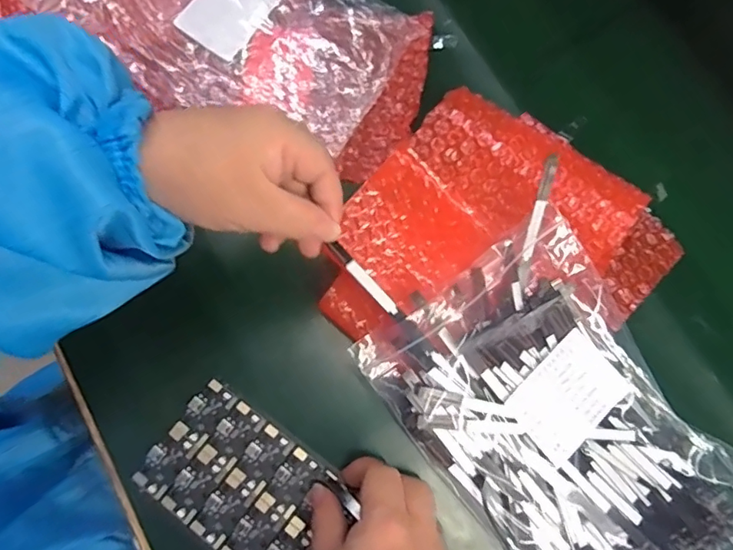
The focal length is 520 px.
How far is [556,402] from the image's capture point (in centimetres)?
31.1

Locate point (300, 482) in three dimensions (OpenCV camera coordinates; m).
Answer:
(-0.039, 0.125, 0.309)

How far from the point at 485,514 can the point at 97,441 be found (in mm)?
238

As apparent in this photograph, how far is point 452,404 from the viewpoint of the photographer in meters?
0.296

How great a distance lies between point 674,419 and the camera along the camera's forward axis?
0.318 meters

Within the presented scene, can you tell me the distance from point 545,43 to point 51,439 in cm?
124.3

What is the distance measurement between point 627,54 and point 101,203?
1.280m

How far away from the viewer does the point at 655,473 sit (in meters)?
0.313

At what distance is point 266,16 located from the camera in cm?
38.6

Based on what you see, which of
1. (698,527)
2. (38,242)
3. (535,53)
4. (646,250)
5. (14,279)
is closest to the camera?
(38,242)

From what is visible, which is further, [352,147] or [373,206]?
[352,147]

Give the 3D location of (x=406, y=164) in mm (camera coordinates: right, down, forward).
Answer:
(25, -71, 332)

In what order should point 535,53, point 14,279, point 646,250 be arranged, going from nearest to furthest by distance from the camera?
1. point 14,279
2. point 646,250
3. point 535,53

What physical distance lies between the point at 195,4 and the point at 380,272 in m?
0.247

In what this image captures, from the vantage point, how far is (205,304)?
445 millimetres

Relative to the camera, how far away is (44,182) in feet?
0.615

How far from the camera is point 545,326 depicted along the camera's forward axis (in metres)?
0.322

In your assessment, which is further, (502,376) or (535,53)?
(535,53)

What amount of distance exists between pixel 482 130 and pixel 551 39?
1.015 meters

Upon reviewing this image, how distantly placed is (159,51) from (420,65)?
188 mm

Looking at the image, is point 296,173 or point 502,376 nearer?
point 296,173

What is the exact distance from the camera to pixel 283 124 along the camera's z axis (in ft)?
0.779

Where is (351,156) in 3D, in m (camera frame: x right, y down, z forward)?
(-0.010, -0.083, 0.362)
